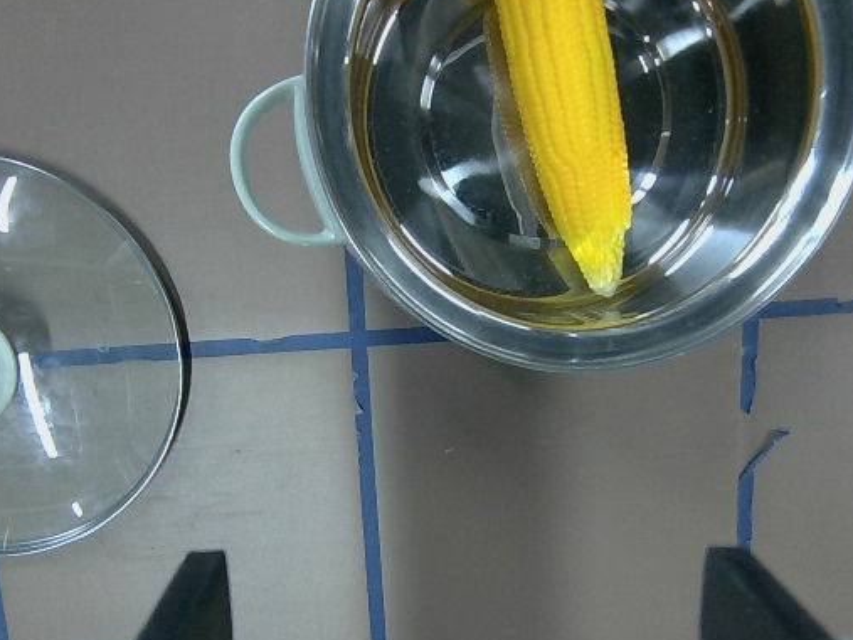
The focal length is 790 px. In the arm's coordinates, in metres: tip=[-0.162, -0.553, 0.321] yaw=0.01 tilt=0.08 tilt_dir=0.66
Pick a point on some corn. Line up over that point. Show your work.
Corn: at (552, 19)
Going straight down, the gripper lands at: (406, 358)
Gap right in the picture ≈ 0.064 m
Gap up in the picture ≈ 0.166 m
Picture right, in the arm's axes = (cos(yaw), sin(yaw)) = (cos(0.01), sin(0.01)) = (1.000, 0.010)
Picture up, in the arm's axes = (-sin(yaw), cos(yaw)) = (-0.010, 1.000)
Move = gap right × picture right + gap up × picture up = 0.064 × (1.000, 0.010) + 0.166 × (-0.010, 1.000) = (0.062, 0.167) m
Target = tip + move = (-0.162, -0.553) + (0.062, 0.167) = (-0.100, -0.386) m
Length of the move = √(0.062² + 0.167²) = 0.178 m
Lined up to begin with (within 0.02 m)? 0.178 ≥ 0.02, so no
